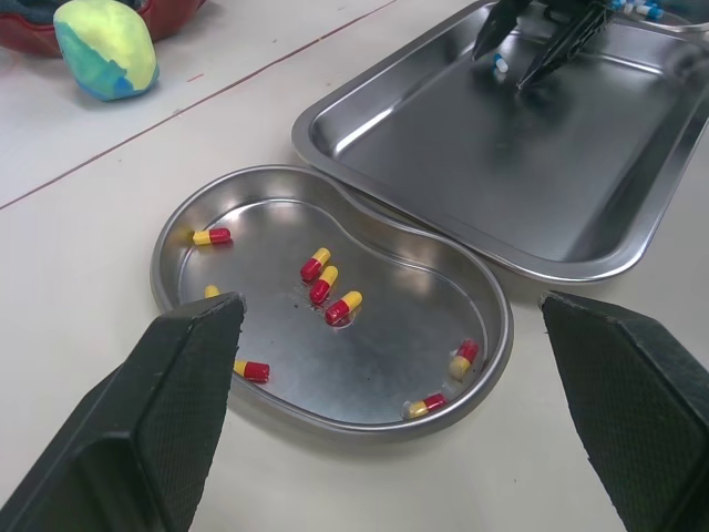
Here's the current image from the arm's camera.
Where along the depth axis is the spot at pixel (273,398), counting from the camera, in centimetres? Around 16.5 cm.
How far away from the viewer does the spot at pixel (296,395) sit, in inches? Roughly 7.3 in.
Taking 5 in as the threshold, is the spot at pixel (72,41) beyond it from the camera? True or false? true
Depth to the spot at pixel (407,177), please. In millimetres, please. 274 mm.
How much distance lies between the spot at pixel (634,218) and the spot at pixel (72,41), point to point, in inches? About 14.4 in.
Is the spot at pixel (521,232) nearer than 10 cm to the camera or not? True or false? false
